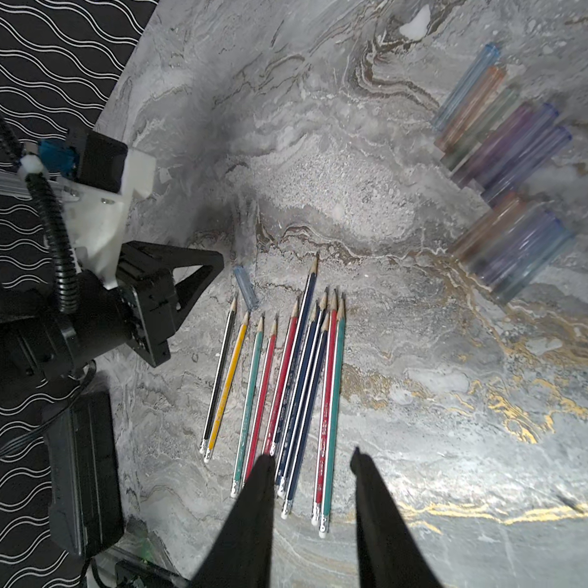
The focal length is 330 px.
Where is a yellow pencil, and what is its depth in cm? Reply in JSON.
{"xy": [243, 327], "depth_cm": 33.5}
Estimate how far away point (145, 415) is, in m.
0.484
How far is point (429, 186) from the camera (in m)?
0.216
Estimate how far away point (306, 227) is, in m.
0.283
